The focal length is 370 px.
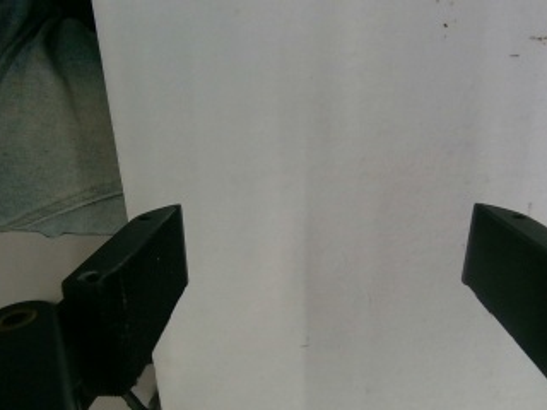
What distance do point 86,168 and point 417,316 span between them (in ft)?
0.905

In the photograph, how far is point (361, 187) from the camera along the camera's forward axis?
0.211m

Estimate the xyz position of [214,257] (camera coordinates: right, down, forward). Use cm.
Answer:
(-3.5, 3.1, 22.5)

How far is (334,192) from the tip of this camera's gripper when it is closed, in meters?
0.104

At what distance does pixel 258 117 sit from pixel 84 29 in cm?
26.7

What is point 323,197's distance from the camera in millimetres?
214

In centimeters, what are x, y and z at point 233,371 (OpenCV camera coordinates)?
(-2.6, 10.7, 24.0)

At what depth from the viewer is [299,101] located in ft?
0.668

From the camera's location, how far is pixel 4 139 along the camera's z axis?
12.11 inches

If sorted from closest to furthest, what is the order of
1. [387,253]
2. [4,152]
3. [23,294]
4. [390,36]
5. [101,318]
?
[101,318]
[390,36]
[387,253]
[4,152]
[23,294]

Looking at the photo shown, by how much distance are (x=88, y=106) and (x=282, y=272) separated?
0.713ft

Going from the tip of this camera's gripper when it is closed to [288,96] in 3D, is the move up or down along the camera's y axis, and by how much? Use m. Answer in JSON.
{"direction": "up", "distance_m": 0.066}

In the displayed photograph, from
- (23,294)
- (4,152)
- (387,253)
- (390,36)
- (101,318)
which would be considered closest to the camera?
(101,318)

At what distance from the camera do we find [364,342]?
231 millimetres

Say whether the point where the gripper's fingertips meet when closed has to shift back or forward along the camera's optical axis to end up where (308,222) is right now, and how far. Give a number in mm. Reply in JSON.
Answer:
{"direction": "forward", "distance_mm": 106}

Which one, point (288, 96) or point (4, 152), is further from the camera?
point (4, 152)

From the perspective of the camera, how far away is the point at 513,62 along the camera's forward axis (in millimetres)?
192

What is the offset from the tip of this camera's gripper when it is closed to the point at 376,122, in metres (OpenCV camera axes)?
(0.043, -0.052, 0.092)

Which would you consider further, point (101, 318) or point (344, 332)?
point (344, 332)

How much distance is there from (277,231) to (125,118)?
10.7cm

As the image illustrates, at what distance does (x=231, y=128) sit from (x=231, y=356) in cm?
14.2

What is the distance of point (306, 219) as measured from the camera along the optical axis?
21.7cm

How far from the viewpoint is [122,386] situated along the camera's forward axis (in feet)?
0.234

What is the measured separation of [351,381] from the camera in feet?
0.778

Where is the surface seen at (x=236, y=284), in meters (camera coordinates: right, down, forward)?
(-0.022, 0.048, 0.228)

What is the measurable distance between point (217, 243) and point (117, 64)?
114mm

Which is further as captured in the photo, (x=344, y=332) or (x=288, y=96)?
(x=344, y=332)
